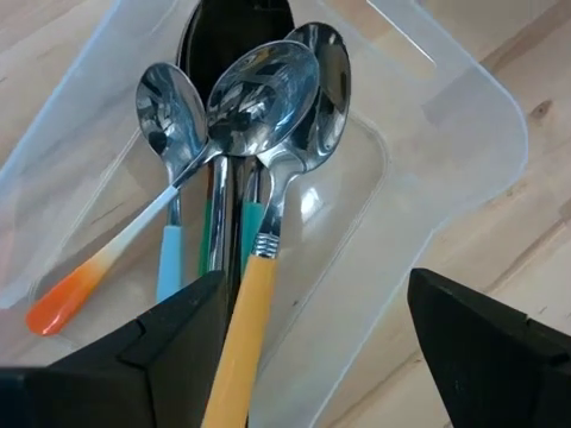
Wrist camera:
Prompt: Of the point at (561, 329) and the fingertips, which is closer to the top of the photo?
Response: the fingertips

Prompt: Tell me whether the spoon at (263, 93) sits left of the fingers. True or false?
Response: true

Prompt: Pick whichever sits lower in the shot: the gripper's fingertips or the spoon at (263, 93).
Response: the gripper's fingertips

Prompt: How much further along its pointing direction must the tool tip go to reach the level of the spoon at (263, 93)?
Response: about 5.7 cm

